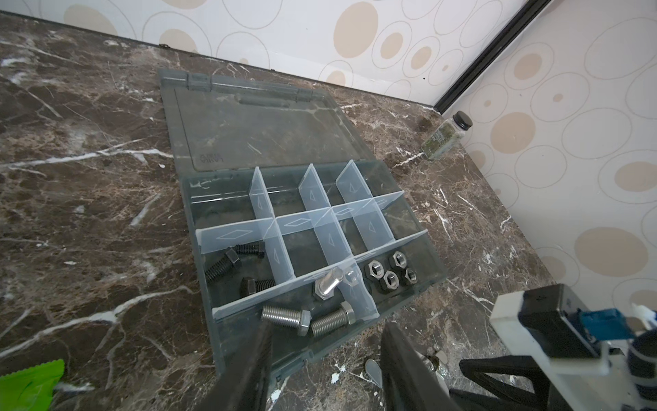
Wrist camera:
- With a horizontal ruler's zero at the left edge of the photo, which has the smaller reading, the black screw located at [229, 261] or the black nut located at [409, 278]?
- The black screw.
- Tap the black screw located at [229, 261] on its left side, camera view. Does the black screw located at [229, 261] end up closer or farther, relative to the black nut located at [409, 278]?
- Closer.
